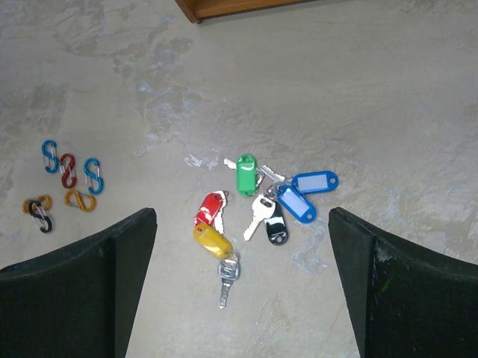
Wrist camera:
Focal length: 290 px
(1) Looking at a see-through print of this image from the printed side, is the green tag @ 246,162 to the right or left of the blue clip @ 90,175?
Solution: Right.
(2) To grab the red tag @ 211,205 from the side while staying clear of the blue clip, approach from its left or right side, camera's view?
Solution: Right.
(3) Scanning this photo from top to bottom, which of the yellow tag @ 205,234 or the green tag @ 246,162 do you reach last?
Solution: The yellow tag.
